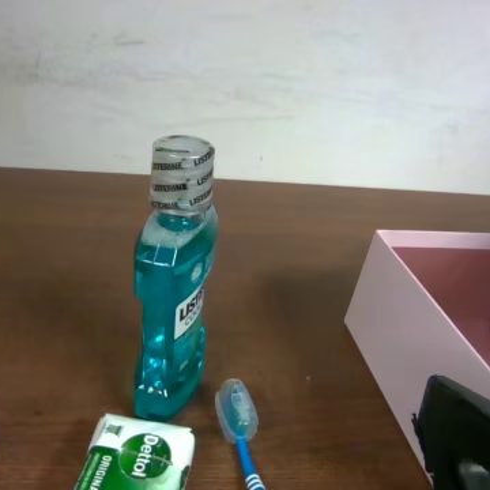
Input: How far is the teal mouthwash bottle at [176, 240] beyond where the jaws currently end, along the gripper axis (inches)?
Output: 5.1 in
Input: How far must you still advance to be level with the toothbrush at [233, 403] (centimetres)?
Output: 13.5 cm
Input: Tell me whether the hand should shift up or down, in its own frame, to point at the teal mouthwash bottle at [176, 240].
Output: down
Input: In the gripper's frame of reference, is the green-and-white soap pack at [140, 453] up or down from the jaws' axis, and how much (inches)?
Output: 4.9 in down
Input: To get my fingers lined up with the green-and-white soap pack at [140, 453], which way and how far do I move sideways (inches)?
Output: 1.4 in left
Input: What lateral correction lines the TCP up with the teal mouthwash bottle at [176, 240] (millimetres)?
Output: 16 mm left
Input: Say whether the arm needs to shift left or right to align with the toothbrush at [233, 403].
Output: right
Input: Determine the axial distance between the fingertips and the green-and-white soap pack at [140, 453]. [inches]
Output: 3.4 in
